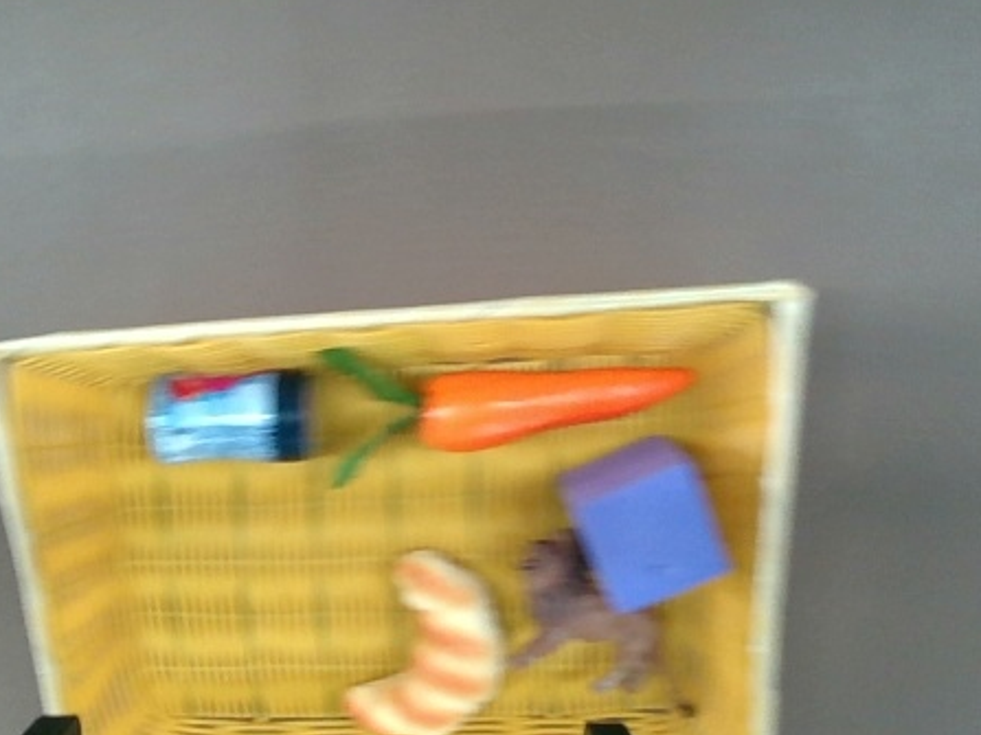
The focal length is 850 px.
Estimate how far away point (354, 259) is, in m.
0.452
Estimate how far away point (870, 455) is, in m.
0.464
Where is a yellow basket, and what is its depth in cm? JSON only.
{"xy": [209, 602], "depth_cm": 50.7}
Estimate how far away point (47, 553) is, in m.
0.447
